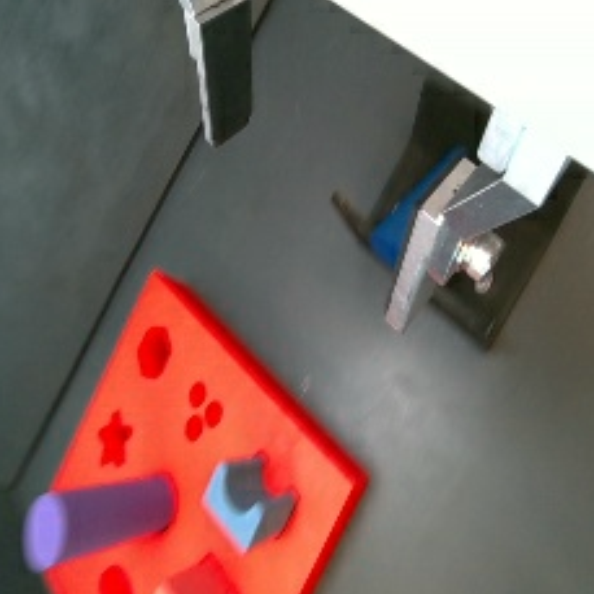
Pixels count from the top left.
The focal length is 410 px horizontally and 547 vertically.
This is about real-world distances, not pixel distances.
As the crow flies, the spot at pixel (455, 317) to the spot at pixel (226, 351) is 172 millimetres.
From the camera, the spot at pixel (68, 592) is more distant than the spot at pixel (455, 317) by 71 millimetres.
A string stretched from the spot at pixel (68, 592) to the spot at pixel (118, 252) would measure 250 millimetres.
